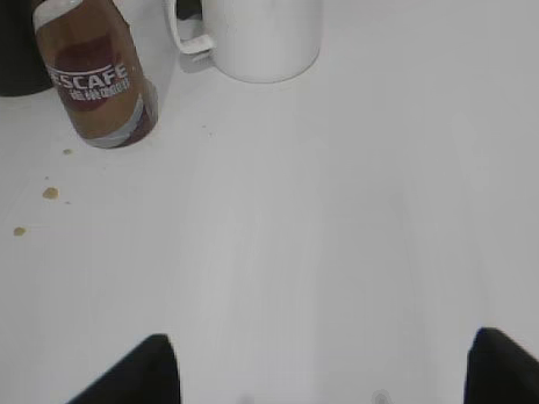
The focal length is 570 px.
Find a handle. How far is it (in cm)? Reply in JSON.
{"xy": [201, 45], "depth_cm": 40.7}
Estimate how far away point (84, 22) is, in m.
0.32
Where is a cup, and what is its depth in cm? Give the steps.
Pixel: (260, 41)
Edge pixels: (175, 41), (320, 41)
Span in the image = 320 − 175 = 145 px
True span ≈ 10.3 cm
Depth = focal length × true span ÷ span in the image = 570 × 10.3 ÷ 145 = 40.5 cm
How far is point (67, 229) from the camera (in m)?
0.34
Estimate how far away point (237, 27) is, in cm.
38.7
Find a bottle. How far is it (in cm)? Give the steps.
Pixel: (85, 41)
Edge pixels: (54, 85), (136, 52)
Span in the image = √((136 − 54)² + (85 − 52)²) = 88 px
True span ≈ 5.2 cm
Depth = focal length × true span ÷ span in the image = 570 × 5.2 ÷ 88 = 33.7 cm
